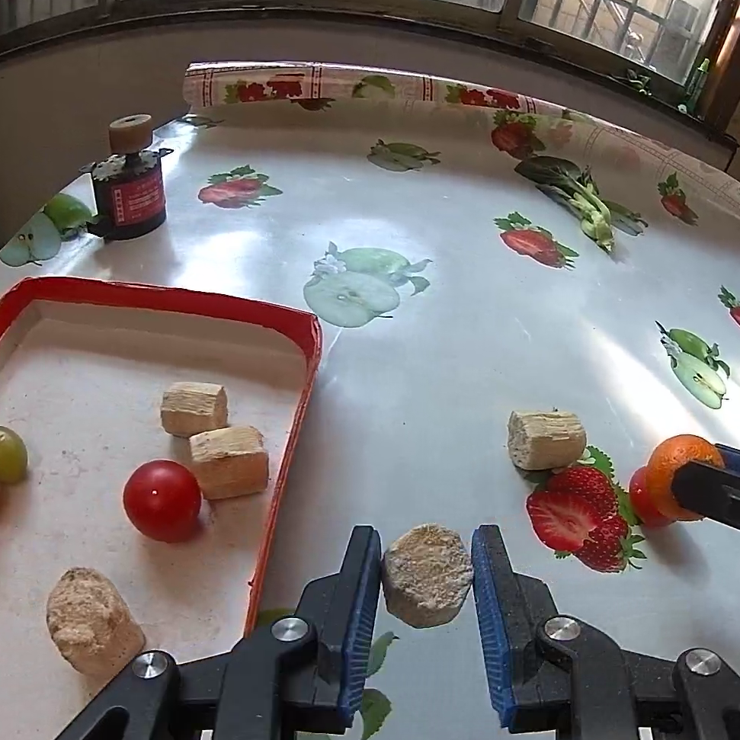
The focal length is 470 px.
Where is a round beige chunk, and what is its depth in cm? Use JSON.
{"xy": [427, 584], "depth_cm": 11.1}
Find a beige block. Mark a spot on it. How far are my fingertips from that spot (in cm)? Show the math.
Where the fingertips would meet: at (422, 541), depth ≈ 13.1 cm
Beige block: at (547, 439), depth ≈ 21.6 cm
Forward = object depth - fingertip depth = 21.6 - 13.1 = 8.5 cm
Right of the fingertips ≈ 5.9 cm
Down from the fingertips ≈ -2.5 cm
Total distance = √(forward² + right² + down²) = √(8.5² + 5.9² + (-2.5)²) = 10.6 cm
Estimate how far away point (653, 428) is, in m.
0.275
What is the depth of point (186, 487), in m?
0.162
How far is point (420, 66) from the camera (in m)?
1.013
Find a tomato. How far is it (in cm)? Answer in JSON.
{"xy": [162, 500], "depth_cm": 15.4}
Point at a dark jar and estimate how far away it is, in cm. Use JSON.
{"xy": [129, 182], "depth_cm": 25.9}
